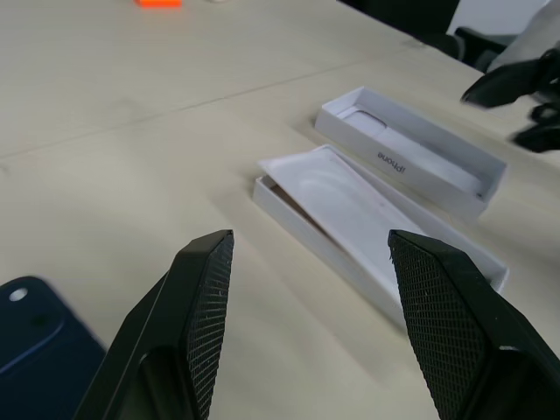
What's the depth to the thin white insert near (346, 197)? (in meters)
0.278 m
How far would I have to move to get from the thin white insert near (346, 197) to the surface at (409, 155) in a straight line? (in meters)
0.117 m
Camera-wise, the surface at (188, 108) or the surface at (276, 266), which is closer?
the surface at (276, 266)
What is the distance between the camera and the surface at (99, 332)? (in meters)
0.167 m
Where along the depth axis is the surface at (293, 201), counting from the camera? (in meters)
0.263 m
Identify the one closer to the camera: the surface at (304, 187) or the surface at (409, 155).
the surface at (304, 187)
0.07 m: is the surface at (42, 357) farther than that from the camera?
yes
